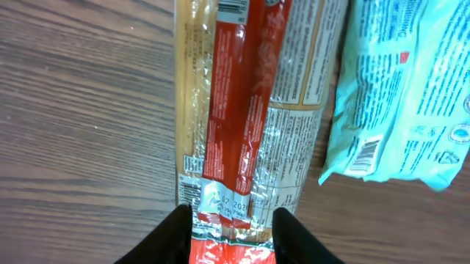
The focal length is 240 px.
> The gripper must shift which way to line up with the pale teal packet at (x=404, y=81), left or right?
Right
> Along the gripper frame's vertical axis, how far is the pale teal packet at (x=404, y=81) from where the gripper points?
Up: 4.5 centimeters
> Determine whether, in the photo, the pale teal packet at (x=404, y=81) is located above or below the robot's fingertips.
Above
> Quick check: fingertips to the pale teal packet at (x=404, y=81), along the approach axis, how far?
4.8 centimeters
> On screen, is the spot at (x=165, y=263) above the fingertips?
No
